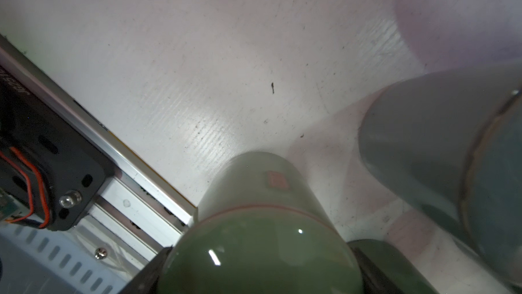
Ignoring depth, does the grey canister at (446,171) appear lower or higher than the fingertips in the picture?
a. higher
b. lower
a
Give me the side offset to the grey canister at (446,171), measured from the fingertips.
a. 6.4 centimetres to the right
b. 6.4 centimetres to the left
a
